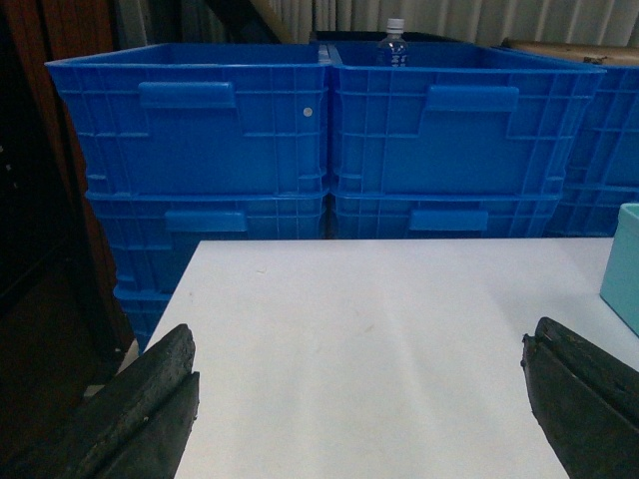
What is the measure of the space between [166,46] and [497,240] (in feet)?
2.252

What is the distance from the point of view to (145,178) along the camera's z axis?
0.497 m

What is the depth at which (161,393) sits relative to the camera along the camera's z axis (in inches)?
3.31

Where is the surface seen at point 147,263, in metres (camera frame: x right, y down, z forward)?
(-0.251, 0.021, 0.562)

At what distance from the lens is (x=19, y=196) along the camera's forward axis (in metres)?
0.804

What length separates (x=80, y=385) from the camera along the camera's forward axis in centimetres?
106.0

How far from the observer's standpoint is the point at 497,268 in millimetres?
478

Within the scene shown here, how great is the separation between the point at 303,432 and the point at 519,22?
2095 mm

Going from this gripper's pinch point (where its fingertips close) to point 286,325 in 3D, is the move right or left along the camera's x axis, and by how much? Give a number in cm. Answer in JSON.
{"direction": "left", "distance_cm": 4.9}

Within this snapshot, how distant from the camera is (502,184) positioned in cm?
52.7

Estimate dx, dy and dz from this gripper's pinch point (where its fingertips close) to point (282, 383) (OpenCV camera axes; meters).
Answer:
(-0.046, 0.089, 0.232)

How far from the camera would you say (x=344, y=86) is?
0.460 m

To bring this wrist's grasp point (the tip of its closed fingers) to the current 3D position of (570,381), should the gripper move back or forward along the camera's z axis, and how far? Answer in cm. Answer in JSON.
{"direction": "back", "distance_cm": 1.8}

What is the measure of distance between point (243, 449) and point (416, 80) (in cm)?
40.6

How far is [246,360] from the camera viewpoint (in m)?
0.353

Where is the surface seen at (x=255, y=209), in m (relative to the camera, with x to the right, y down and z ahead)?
(-0.094, -0.051, 0.522)

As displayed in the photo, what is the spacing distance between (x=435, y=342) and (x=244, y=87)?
0.336 meters

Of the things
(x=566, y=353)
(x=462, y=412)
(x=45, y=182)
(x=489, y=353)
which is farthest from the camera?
(x=45, y=182)

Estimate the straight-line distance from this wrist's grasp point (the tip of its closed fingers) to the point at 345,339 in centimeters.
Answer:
28.4

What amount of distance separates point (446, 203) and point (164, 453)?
0.501m

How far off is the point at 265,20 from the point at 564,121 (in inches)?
38.31

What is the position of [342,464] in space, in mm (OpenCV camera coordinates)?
(10, 146, 271)

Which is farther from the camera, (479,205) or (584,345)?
(479,205)

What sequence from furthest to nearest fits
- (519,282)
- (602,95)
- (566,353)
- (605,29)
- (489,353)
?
(605,29) → (602,95) → (519,282) → (489,353) → (566,353)

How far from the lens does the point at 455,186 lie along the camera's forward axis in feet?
1.726

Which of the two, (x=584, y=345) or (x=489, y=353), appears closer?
(x=584, y=345)

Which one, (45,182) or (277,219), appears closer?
(277,219)
